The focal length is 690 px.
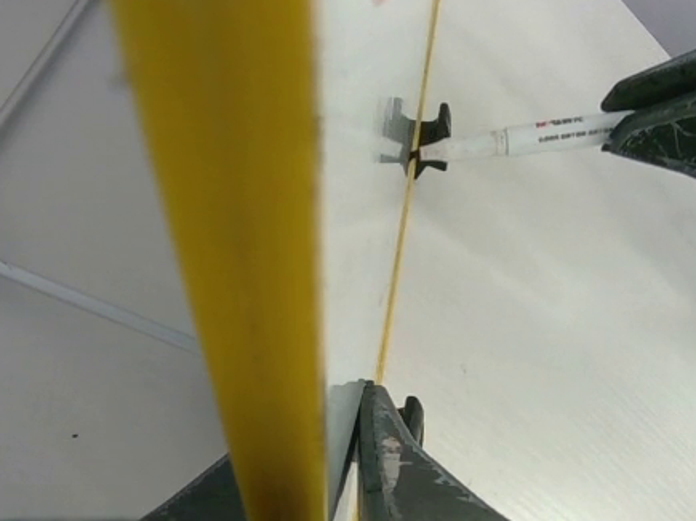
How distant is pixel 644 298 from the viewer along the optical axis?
1.392 ft

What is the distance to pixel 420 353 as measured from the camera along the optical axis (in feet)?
0.948

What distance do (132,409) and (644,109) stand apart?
0.187m

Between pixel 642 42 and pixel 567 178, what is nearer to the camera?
pixel 567 178

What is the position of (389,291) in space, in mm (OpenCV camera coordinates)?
(17, 13, 291)

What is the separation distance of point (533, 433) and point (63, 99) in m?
0.237

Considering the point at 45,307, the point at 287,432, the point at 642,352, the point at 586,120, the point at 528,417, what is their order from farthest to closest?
1. the point at 642,352
2. the point at 528,417
3. the point at 586,120
4. the point at 45,307
5. the point at 287,432

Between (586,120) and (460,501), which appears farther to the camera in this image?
(586,120)

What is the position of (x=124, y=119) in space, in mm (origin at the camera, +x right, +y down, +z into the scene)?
(-81, -51, 252)

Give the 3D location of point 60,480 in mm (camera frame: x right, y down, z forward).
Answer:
(-79, 60, 184)

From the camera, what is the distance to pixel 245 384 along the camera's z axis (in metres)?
0.058

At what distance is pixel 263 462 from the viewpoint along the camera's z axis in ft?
0.209

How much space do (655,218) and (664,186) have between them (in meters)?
0.046

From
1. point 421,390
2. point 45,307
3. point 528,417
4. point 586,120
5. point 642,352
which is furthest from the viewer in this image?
point 642,352

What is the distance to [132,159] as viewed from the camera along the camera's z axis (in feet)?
0.806

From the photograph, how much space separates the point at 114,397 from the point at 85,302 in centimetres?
3.0

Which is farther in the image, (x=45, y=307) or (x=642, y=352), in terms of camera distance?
(x=642, y=352)

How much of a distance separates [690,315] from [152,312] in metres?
0.367

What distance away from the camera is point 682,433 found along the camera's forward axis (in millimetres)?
386

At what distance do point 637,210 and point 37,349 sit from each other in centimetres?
39.7

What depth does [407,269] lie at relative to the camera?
0.307 meters

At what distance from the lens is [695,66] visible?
223 mm

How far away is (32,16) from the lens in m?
0.247
